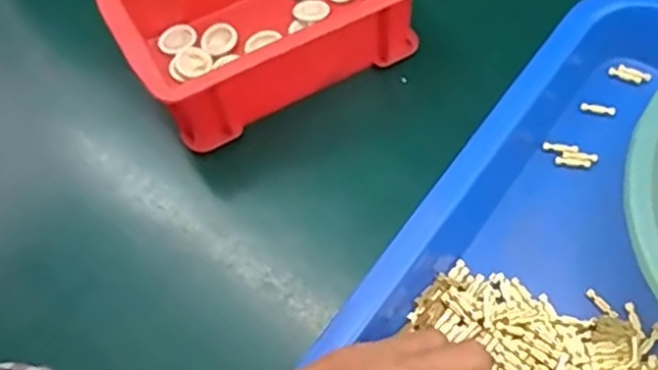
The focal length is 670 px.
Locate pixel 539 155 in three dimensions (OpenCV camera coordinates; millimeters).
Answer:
(112, -15, 348)

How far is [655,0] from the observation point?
363mm

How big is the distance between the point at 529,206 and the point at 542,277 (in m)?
0.04

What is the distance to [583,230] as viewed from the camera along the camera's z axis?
32.6 centimetres

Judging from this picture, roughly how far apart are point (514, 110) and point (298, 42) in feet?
0.36

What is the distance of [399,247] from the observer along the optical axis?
0.975 feet

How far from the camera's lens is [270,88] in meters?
0.36

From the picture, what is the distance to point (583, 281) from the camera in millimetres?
312

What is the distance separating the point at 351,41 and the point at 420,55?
5.7 centimetres

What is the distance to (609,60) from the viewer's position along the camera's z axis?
0.37 meters

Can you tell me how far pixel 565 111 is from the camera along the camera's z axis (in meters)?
0.36

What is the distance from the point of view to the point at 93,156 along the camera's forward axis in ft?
2.92

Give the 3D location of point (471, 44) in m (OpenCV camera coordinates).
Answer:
(0.089, -0.084, 0.413)

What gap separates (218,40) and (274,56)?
0.08m

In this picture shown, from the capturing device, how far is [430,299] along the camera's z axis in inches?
12.07

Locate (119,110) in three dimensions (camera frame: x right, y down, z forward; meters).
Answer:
(-0.232, -0.080, 0.811)
